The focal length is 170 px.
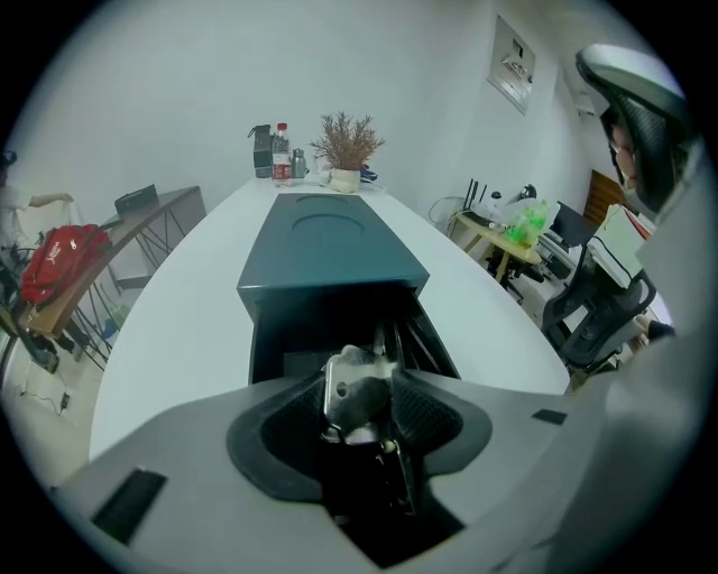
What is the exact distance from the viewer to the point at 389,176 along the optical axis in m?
1.015

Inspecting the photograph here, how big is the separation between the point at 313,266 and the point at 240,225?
1.082 feet

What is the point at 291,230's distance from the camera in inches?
6.95

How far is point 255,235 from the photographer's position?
0.307m

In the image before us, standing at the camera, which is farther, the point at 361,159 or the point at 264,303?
the point at 361,159

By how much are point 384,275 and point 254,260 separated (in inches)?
4.34

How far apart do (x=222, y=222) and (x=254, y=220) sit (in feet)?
0.269

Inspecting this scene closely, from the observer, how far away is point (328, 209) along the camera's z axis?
239 millimetres

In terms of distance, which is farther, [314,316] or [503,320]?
[503,320]

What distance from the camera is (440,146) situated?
0.923 meters

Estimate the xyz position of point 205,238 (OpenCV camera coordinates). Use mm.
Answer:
(-327, -101, 278)

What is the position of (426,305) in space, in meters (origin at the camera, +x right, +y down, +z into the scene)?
(0.095, 0.029, 0.237)

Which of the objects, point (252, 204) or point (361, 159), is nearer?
point (252, 204)

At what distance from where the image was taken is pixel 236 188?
34.11 inches

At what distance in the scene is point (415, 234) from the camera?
0.419 m

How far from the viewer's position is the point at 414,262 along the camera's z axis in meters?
0.163

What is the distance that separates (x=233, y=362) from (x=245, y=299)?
8.3 cm

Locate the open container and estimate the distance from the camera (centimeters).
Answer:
(330,252), 15.4 centimeters
